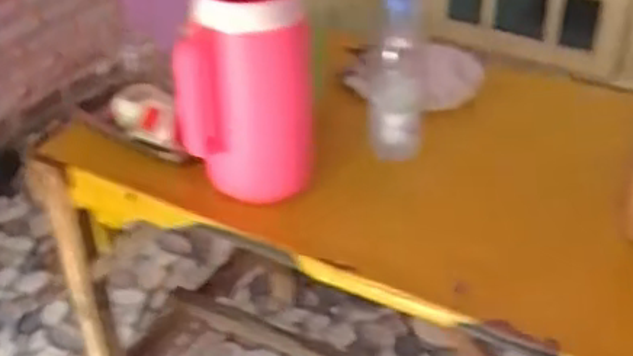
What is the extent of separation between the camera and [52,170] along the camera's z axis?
119.6cm

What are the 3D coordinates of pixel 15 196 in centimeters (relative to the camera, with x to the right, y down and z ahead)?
(-86.4, 5.4, 233.9)

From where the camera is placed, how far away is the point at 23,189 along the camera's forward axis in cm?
229.3

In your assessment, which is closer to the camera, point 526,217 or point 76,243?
point 526,217

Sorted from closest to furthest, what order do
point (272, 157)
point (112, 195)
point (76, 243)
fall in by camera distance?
1. point (272, 157)
2. point (112, 195)
3. point (76, 243)

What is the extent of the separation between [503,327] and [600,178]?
0.902ft

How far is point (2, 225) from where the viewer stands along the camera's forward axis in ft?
7.58

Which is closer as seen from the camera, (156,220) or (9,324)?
(156,220)

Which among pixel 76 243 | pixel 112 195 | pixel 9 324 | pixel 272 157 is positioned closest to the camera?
pixel 272 157

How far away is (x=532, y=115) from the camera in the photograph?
44.71 inches

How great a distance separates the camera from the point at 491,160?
3.812 feet

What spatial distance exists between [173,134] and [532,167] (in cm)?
48.6

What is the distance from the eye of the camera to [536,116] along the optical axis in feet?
3.72

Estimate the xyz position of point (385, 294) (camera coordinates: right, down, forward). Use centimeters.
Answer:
(8.1, 13.7, 98.2)

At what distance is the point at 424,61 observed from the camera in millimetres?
1196

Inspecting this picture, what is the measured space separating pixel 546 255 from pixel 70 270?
0.74m

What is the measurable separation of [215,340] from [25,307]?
50.5cm

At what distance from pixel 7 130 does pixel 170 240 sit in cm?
58.8

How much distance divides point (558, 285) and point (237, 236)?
0.43 metres

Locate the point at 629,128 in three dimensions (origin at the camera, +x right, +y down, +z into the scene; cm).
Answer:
(39.1, -6.2, 106.0)

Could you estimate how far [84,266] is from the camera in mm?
1324

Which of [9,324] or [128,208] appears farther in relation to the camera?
[9,324]

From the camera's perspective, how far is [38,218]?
232.2 centimetres
